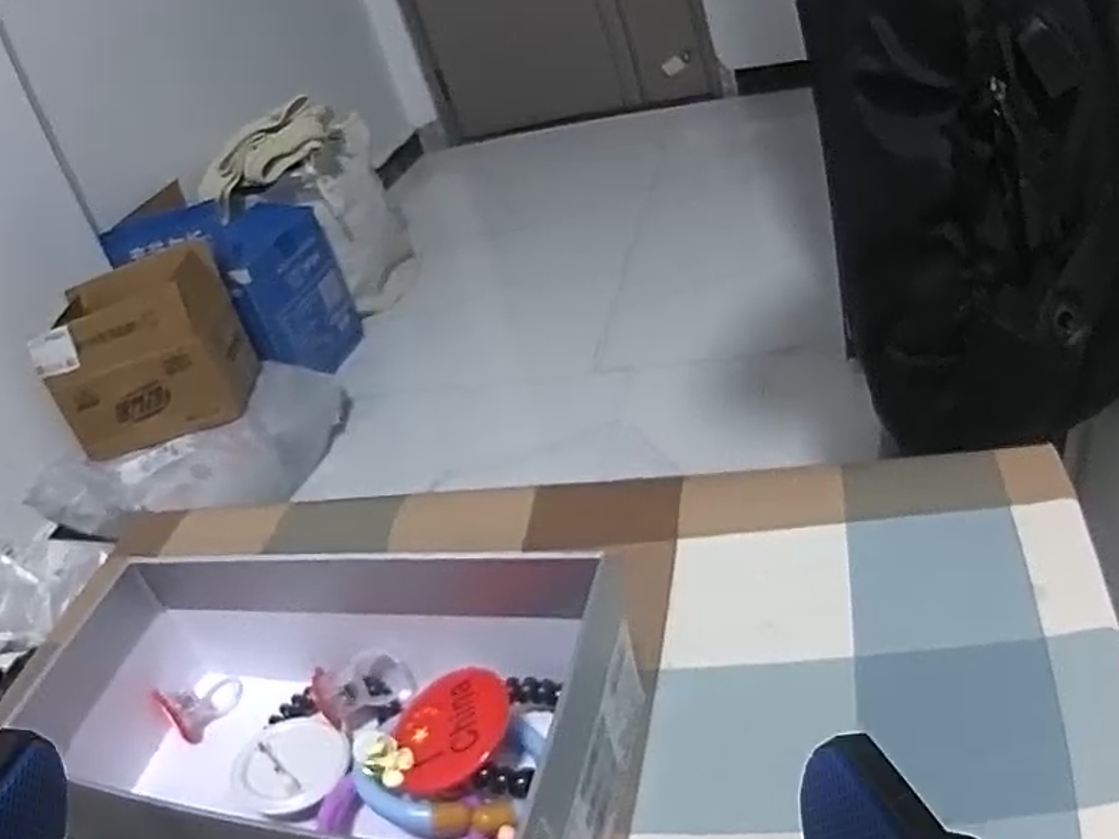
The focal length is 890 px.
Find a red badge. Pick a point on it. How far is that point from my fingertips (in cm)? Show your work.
Where the fingertips would meet: at (445, 727), depth ≈ 12.9 cm
Red badge: at (457, 718), depth ≈ 25.0 cm
Forward = object depth - fingertip depth = 25.0 - 12.9 = 12.1 cm
Right of the fingertips ≈ 0.5 cm
Down from the fingertips ≈ 3.1 cm
Total distance = sqrt(forward^2 + right^2 + down^2) = sqrt(12.1^2 + 0.5^2 + 3.1^2) = 12.5 cm
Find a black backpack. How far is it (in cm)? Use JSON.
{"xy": [975, 131], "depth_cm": 33.6}
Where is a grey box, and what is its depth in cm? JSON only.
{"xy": [258, 622], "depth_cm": 31.0}
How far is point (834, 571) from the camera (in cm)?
28.0
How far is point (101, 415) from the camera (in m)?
1.204
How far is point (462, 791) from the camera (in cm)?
23.6
